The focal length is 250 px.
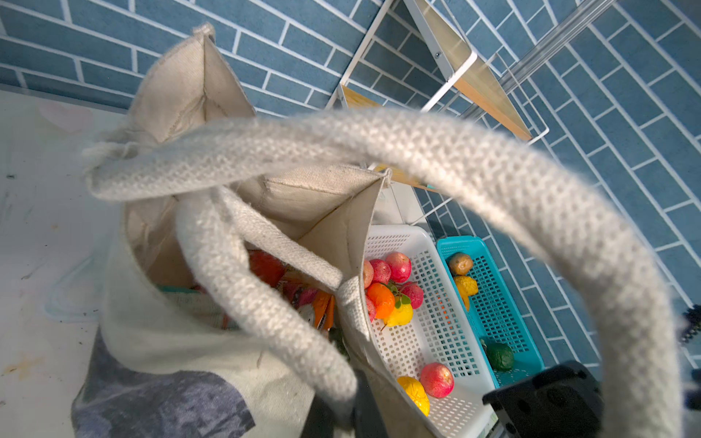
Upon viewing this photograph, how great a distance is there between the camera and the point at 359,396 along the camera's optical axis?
0.232 ft

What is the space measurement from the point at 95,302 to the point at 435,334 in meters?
0.560

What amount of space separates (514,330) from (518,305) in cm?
6.6

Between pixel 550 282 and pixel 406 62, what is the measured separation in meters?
0.610

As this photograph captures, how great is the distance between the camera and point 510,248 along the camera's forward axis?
2.264ft

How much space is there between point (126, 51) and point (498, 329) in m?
0.959

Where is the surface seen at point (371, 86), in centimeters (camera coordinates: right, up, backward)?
(6.8, 31.8, -54.6)

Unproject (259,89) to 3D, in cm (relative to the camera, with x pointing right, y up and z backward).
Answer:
(-15.5, 26.5, -46.4)

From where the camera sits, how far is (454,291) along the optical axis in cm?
52.1

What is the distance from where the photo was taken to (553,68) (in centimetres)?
60.1

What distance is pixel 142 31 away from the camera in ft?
1.097

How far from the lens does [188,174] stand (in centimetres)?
6.5

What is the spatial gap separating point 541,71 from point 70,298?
3.267ft

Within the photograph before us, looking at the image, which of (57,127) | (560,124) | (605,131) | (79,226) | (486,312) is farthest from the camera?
(486,312)

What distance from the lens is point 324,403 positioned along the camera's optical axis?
7.0 centimetres

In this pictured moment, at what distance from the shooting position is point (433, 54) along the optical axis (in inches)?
12.55

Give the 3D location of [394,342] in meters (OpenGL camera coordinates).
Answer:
(0.113, -0.203, -0.520)

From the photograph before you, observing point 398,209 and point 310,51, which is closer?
point 310,51

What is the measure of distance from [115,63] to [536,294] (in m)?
0.968

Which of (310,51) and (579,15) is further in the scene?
(579,15)

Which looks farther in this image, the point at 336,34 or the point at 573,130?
the point at 573,130

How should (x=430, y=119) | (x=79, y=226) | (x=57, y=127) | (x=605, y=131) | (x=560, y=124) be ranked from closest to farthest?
(x=430, y=119)
(x=79, y=226)
(x=57, y=127)
(x=605, y=131)
(x=560, y=124)

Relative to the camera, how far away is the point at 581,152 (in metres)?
0.569
